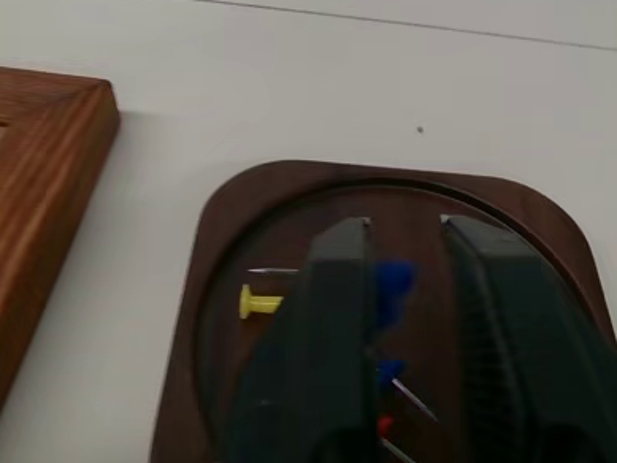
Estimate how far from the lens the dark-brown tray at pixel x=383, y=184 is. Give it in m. 0.153 m
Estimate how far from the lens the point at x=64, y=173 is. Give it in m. 0.141 m
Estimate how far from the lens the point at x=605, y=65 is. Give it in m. 0.202 m
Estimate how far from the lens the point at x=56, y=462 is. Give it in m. 0.120 m
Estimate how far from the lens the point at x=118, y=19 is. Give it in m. 0.193 m
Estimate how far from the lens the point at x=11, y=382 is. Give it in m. 0.127 m
